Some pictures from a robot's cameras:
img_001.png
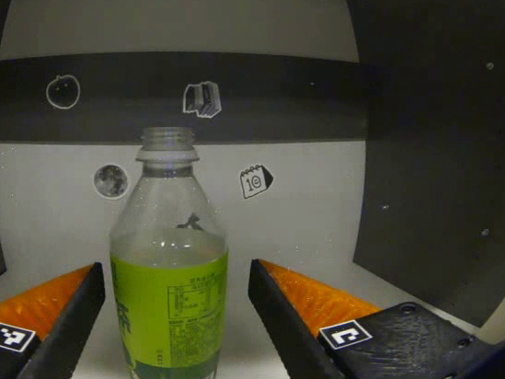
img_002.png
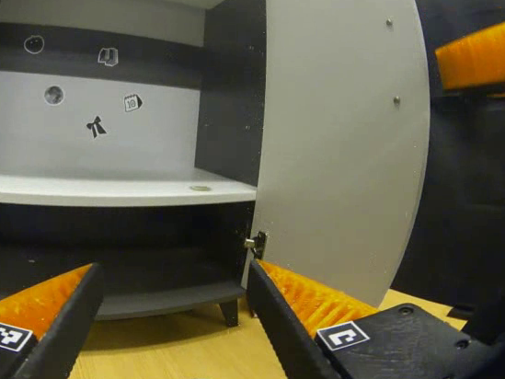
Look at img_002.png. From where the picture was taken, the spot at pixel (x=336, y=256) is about 35 centimetres away.
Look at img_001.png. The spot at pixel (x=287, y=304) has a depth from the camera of 12 centimetres.
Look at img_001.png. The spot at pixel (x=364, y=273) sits 37 centimetres from the camera.
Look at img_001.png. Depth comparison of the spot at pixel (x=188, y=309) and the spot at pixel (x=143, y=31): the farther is the spot at pixel (x=143, y=31).
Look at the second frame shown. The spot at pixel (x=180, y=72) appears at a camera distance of 58 centimetres.
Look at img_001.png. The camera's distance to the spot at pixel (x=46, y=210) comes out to 28 centimetres.
